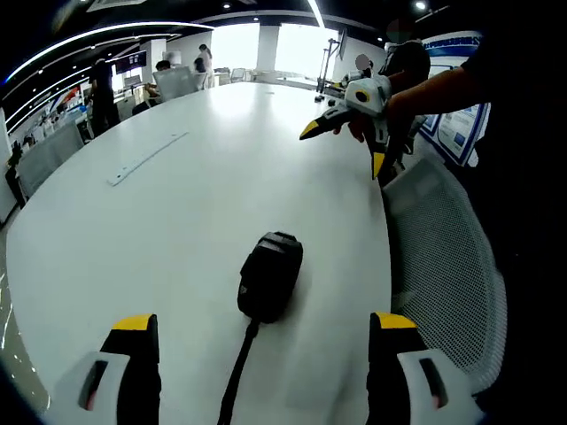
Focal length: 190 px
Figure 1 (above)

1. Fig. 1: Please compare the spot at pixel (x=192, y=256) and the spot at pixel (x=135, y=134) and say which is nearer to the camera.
The spot at pixel (x=192, y=256)
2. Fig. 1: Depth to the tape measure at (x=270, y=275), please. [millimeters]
About 153 mm
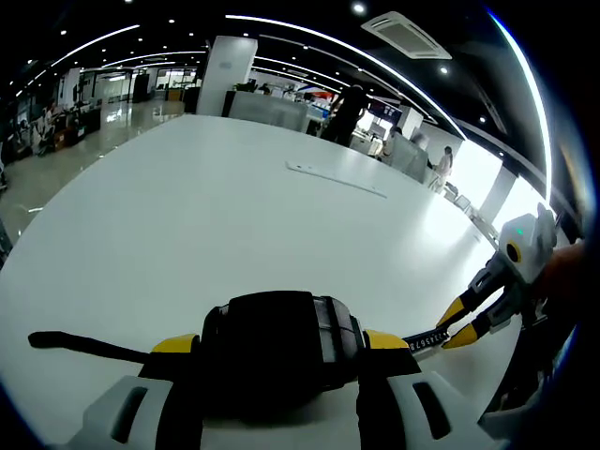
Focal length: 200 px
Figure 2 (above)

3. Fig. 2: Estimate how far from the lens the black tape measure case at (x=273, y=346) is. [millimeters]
About 65 mm
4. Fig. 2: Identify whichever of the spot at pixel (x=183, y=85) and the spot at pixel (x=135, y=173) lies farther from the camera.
The spot at pixel (x=183, y=85)
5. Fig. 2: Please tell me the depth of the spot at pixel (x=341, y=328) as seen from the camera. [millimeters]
About 77 mm
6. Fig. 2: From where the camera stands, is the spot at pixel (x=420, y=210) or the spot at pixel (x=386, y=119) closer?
The spot at pixel (x=420, y=210)
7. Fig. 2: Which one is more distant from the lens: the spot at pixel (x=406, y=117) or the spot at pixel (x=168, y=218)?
The spot at pixel (x=406, y=117)
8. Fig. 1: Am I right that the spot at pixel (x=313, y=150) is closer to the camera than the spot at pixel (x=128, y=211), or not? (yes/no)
No
